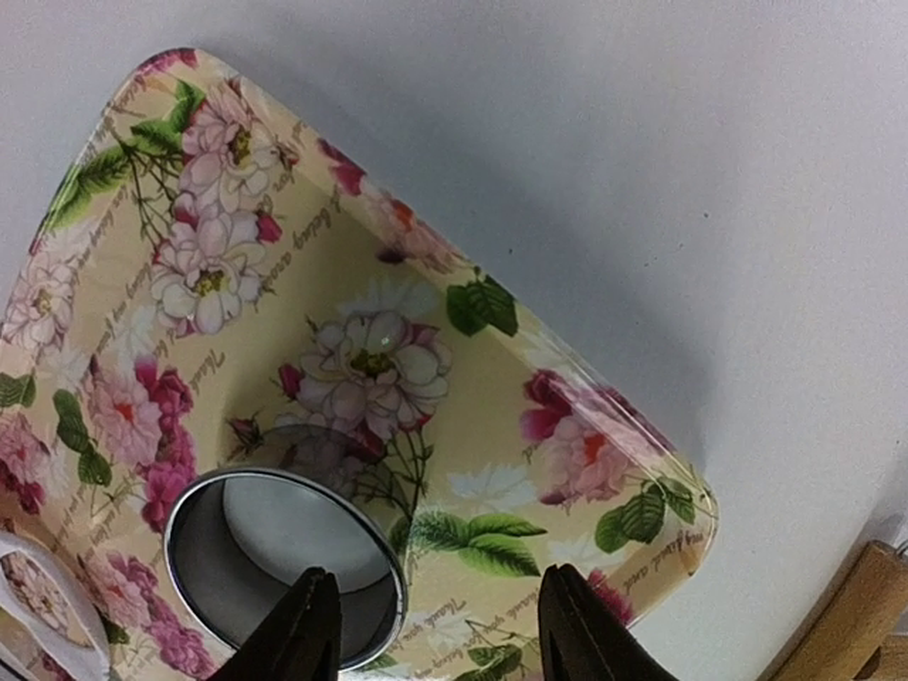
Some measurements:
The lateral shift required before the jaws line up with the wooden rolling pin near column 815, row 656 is 5.7 inches right.
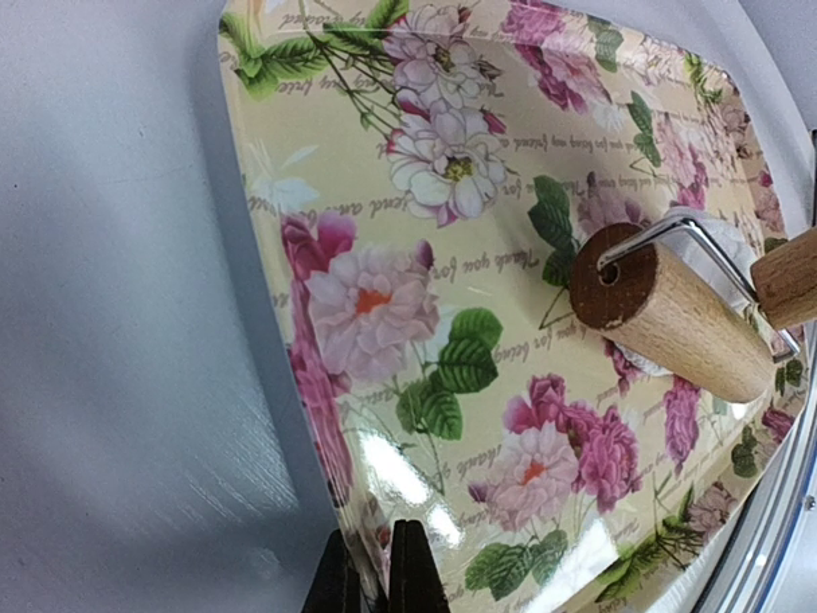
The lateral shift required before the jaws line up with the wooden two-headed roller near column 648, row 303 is 2.5 inches right.
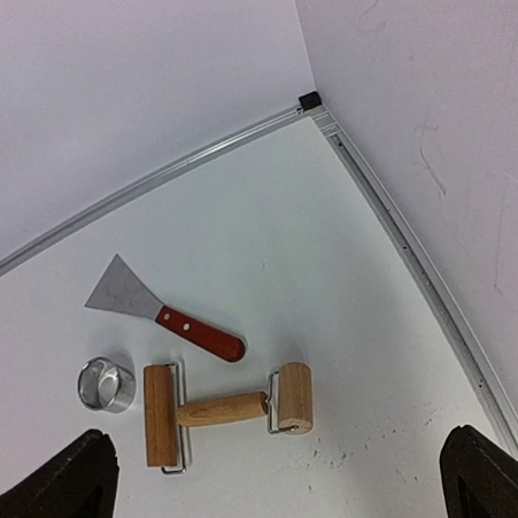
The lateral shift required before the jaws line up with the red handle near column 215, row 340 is 2.7 inches left.
